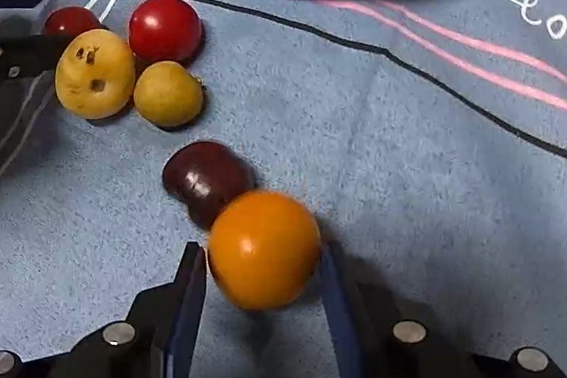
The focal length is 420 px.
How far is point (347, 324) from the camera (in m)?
0.081
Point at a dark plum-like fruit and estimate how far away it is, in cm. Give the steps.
Location: (207, 180)
Endpoints: (181, 201), (234, 152)
Size in the image = sqrt((234 - 181)**2 + (201 - 152)**2) = 72 px
True size ~ 2.5 cm
Depth = focal length * true size / size in the image = 420 * 2.5 / 72 = 14.6 cm
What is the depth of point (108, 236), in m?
0.156
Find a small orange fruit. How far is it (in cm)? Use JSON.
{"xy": [264, 248], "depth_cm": 10.4}
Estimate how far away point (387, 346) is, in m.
0.073
